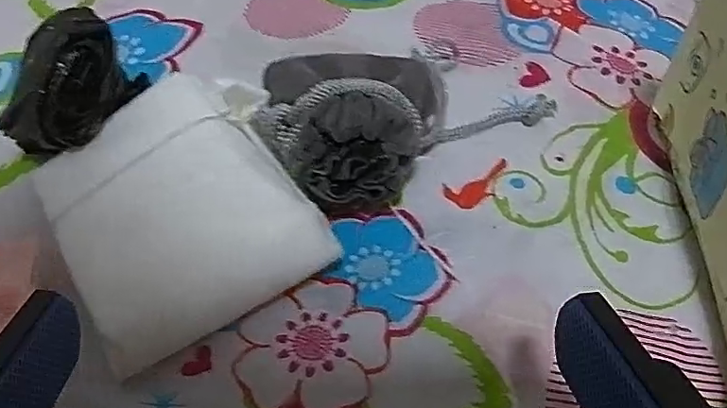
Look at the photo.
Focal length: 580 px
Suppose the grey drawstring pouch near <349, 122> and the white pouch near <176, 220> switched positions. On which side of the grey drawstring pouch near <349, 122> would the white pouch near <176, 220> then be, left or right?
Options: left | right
right
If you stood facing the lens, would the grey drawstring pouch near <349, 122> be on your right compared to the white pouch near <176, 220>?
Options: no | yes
no
